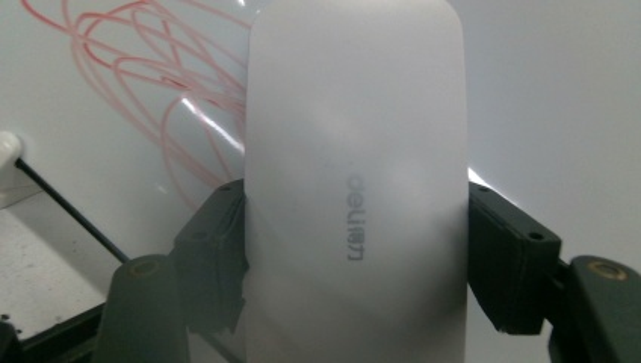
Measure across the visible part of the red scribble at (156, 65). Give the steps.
Actual span ≈ 4.2 cm
Edges: (110, 104), (197, 32)
Span in the image = √((197 − 110)² + (104 − 32)²) = 113 px
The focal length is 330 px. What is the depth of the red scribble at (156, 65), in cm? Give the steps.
Depth = focal length × actual span / span in the image = 330 × 4.2 / 113 = 12.3 cm
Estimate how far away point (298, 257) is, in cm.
8.4
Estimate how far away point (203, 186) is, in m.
0.119
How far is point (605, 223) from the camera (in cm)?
12.4
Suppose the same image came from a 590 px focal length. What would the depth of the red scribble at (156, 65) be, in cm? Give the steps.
Depth = focal length × actual span / span in the image = 590 × 4.2 / 113 = 21.9 cm
